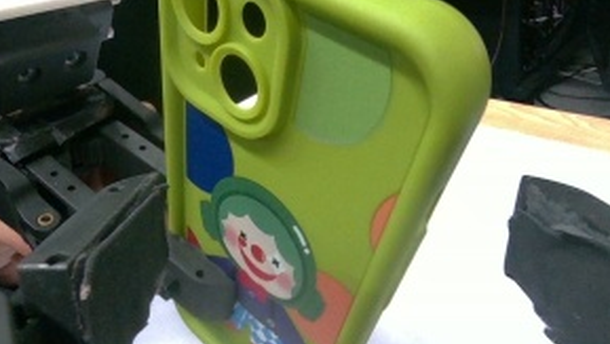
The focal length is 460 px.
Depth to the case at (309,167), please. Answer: Approximately 0.083 metres.
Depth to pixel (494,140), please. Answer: Approximately 0.459 metres.
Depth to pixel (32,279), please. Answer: Approximately 0.073 metres.
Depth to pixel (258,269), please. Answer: Approximately 0.116 metres.
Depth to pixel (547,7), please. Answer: Approximately 1.730 metres.
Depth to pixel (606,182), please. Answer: Approximately 0.374 metres.
